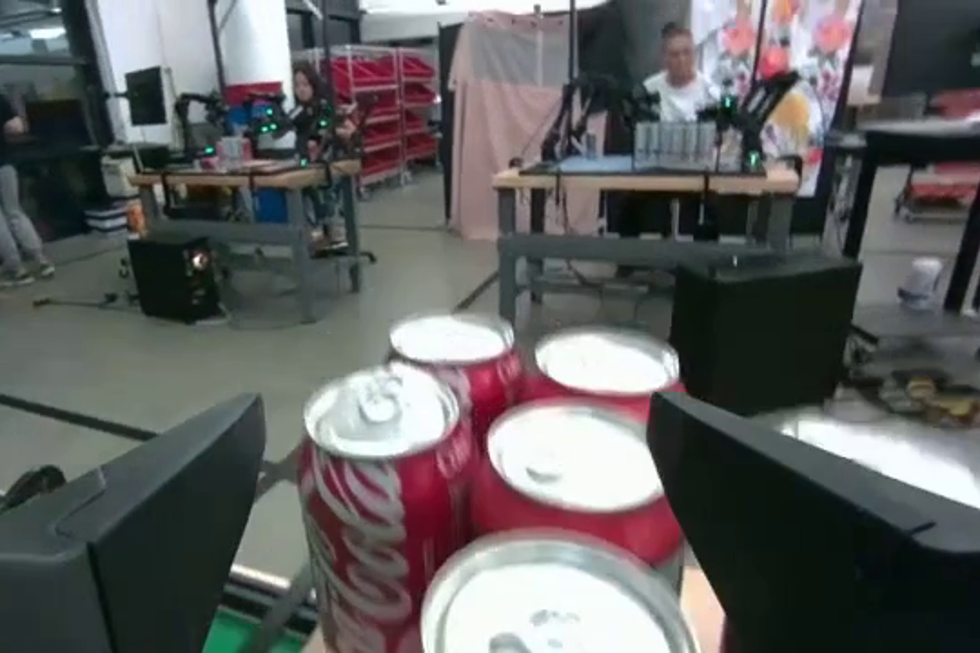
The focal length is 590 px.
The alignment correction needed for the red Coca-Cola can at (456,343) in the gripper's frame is 0.7cm to the right and 4.2cm down.
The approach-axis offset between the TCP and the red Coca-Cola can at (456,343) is 13.7cm.
